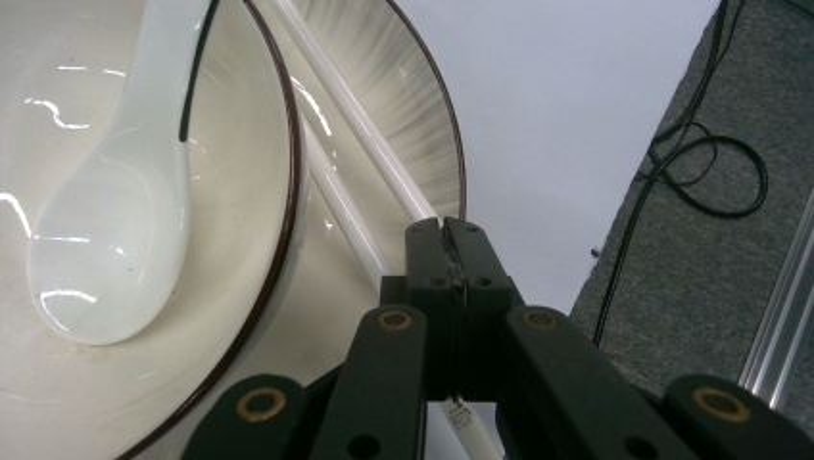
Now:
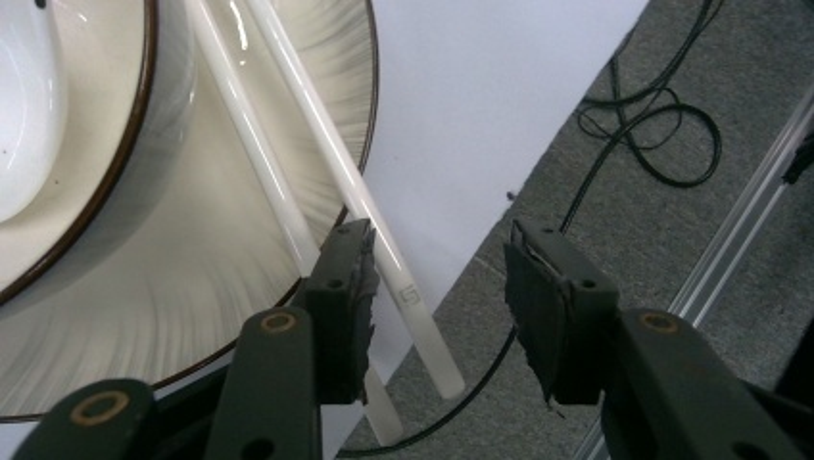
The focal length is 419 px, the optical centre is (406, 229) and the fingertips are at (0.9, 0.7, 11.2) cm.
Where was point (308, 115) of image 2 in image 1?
[406, 202]
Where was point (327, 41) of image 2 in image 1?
[407, 129]
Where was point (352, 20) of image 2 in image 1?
[430, 108]
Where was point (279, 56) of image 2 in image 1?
[374, 153]
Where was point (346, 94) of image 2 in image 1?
[431, 176]
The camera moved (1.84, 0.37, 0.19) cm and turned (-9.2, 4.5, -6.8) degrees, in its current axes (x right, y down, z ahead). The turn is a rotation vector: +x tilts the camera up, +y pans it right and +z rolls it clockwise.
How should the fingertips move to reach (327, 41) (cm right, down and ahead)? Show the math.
Same point in image 1: (407, 129)
Lens distortion: small
With the camera's turn undone = (407, 129) rotated by (9.2, -4.5, 6.8) degrees = (390, 53)
Shift in x = 390 - 327 = 63 px
Pixels from centre = 390 - 406 = -16 px
Depth = (focal length * move right - pixels from centre * move ahead) / shift = (419 * 1.84 - (-16) * 0.19) / 63 = (770.96 - (-3.04)) / 63 = 774 / 63 = 12.3 cm
Right of the camera = (x - centre x) * depth / focal length = (327 - 406) * 12.3 / 419 = -2.3 cm
Down from the camera = (y - centre y) * depth / focal length = (41 - 229) * 12.3 / 419 = -5.5 cm
From the fingertips = (right, down, depth) - fingertips = (-2.3, -5.5, 12.3) - (0.9, 0.7, 11.2) = (-3.2, -6.2, 1.1) cm
Between the fingers? no
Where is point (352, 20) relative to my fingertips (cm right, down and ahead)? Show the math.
Same point in image 1: (430, 108)
Lens distortion: small
With the camera's turn undone = (430, 108) rotated by (9.2, -4.5, 6.8) degrees = (417, 34)
Shift in x = 417 - 352 = 65 px
Pixels from centre = 417 - 406 = 11 px
Depth = (focal length * move right - pixels from centre * move ahead) / shift = (419 * 1.84 - 11 * 0.19) / 65 = (770.96 - 2.09) / 65 = 768.87 / 65 = 11.8 cm
Right of the camera = (x - centre x) * depth / focal length = (352 - 406) * 11.8 / 419 = -1.5 cm
Down from the camera = (y - centre y) * depth / focal length = (20 - 229) * 11.8 / 419 = -5.9 cm
From the fingertips = (right, down, depth) - fingertips = (-1.5, -5.9, 11.8) - (0.9, 0.7, 11.2) = (-2.4, -6.6, 0.6) cm
Between the fingers? no
